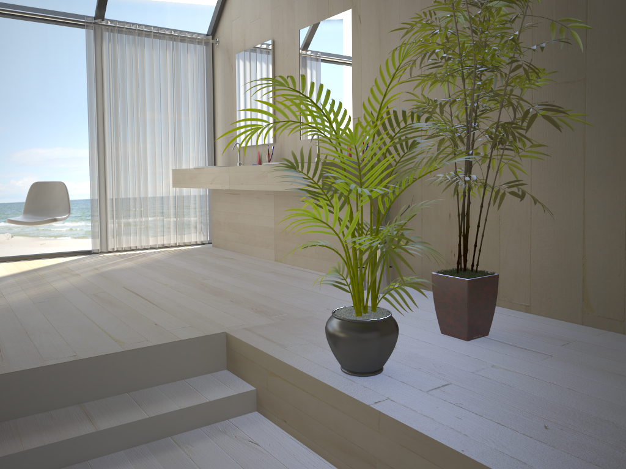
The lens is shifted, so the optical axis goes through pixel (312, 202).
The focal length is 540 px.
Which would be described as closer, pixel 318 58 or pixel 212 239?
pixel 318 58

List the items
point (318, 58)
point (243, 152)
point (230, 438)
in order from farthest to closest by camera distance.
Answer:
point (243, 152)
point (318, 58)
point (230, 438)

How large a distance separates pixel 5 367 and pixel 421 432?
59.4 inches

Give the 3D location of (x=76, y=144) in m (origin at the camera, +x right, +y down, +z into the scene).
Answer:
(-6.18, -1.51, 14.15)

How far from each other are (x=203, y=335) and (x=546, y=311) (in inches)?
64.1

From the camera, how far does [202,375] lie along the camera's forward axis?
92.7 inches

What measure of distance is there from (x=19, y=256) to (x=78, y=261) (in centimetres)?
55

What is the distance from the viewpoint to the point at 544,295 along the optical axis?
8.58 ft

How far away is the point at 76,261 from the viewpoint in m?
4.55

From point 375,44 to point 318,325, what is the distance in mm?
1949

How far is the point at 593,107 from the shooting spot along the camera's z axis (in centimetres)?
239

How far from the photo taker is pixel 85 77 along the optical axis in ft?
46.5

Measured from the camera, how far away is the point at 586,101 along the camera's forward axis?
2418 mm

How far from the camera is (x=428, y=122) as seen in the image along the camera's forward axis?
3.19 meters

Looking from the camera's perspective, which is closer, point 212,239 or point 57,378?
point 57,378

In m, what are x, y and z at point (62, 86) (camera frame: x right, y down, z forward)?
(-6.48, -2.99, 13.96)

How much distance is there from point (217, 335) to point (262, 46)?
9.85ft

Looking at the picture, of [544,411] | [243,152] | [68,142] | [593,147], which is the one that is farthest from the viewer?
[68,142]

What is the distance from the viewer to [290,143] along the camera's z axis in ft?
14.5

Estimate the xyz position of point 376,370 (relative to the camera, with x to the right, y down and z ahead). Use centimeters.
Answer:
(22, 58, 186)

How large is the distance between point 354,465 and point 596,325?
1.37 m

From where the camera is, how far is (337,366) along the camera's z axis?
196cm
